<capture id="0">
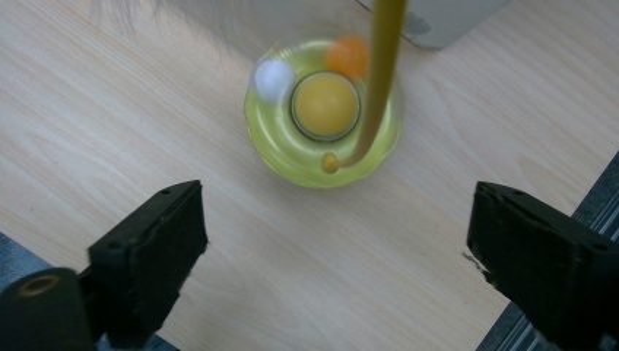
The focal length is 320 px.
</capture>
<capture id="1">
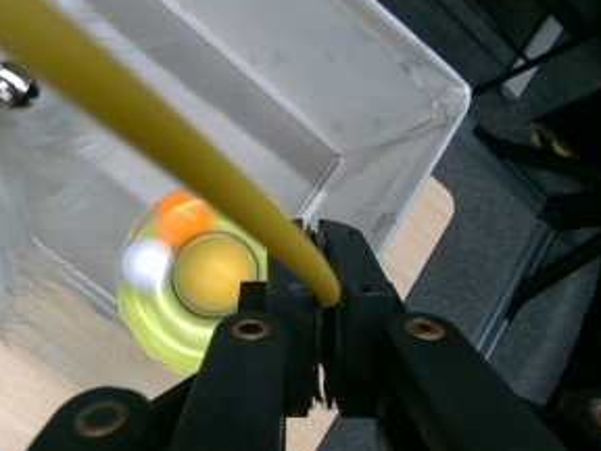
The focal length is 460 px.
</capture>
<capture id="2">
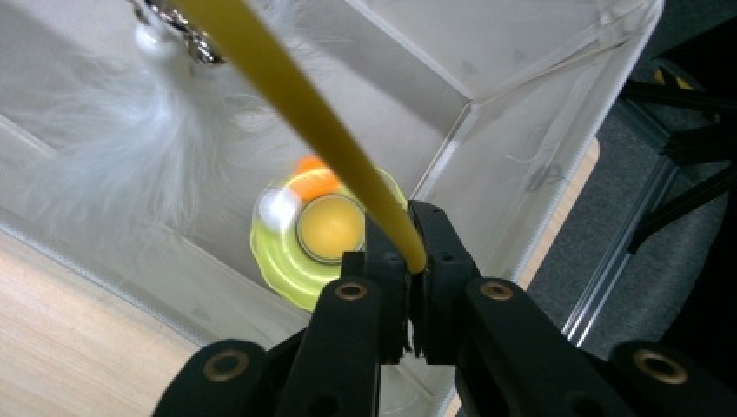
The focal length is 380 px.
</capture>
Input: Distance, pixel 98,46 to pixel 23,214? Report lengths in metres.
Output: 0.152
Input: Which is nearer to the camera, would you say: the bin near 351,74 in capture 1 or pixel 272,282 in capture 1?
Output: pixel 272,282 in capture 1
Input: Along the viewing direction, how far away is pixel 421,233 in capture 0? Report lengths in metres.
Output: 0.228
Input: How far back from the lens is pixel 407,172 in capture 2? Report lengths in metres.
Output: 0.368
